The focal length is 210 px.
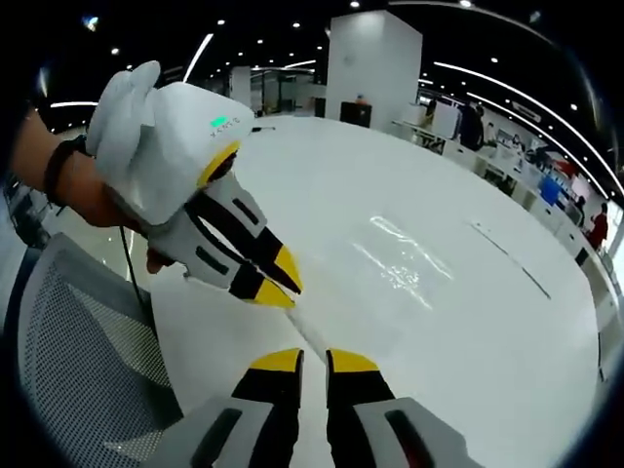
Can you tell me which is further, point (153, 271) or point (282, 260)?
point (282, 260)

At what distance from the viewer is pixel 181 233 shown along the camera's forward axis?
0.111 m

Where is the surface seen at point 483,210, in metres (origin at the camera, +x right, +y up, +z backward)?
(0.496, 0.113, -0.440)

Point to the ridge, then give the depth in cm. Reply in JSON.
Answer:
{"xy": [304, 327], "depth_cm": 19.9}

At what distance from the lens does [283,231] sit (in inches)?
12.16

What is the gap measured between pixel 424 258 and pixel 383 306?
118 millimetres

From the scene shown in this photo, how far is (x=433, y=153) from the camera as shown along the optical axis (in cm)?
86.2

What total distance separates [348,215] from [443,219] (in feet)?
0.699

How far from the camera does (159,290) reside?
0.696 ft

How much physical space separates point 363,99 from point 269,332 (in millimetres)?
2678

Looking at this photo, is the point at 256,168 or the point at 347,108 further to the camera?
the point at 347,108

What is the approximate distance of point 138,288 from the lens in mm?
202

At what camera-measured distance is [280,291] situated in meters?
0.174

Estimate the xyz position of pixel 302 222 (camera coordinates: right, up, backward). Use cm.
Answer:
(-1.7, 4.1, -32.7)

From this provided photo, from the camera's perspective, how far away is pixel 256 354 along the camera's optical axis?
0.173 metres

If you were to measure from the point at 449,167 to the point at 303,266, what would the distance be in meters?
0.863

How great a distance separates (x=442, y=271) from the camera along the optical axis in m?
0.262

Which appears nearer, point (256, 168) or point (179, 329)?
point (179, 329)

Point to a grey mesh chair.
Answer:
[68, 341]
